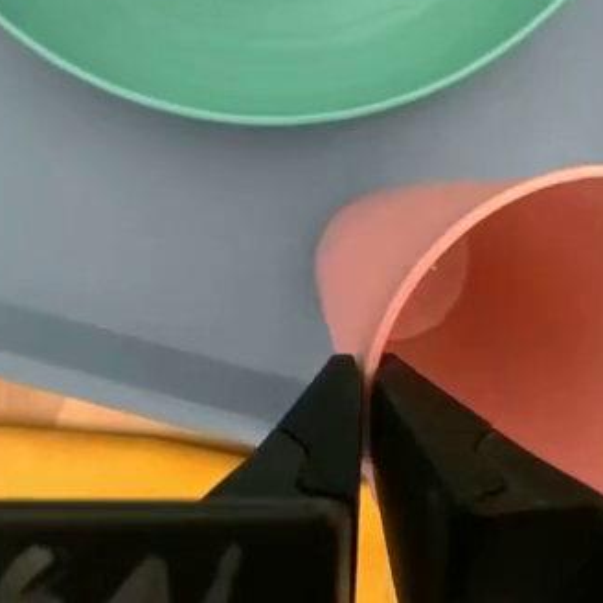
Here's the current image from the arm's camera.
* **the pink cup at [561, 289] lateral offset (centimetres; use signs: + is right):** +6
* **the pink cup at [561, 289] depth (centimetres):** 15
